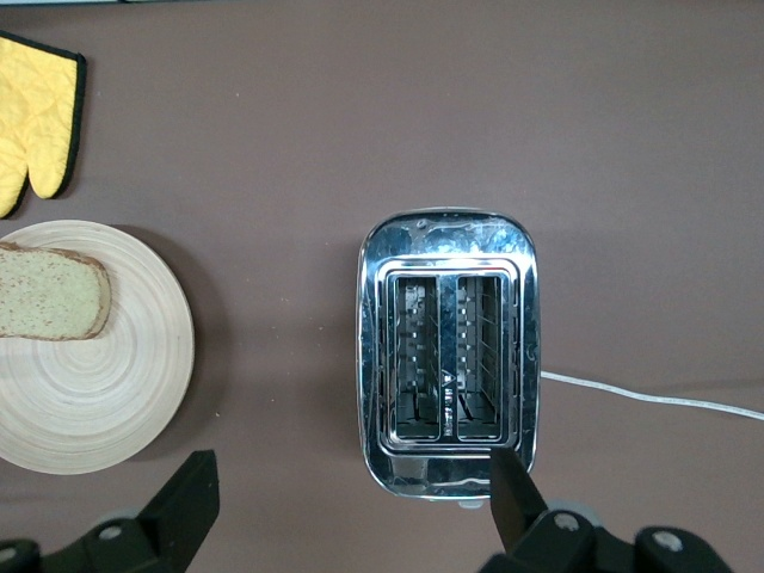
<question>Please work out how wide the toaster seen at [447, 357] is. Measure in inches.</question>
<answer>6.1 in</answer>
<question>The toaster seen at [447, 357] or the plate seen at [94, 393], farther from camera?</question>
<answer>The plate</answer>
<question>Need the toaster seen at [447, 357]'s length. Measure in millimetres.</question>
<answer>246 mm</answer>
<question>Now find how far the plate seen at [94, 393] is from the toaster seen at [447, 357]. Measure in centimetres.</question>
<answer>46.2 cm</answer>
